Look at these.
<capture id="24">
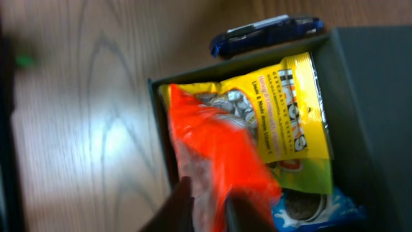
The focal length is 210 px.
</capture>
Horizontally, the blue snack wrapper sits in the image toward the right.
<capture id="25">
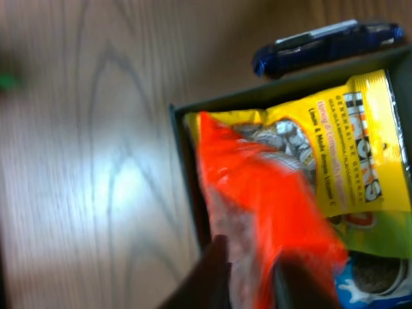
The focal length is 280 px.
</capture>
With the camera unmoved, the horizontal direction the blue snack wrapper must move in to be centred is left.
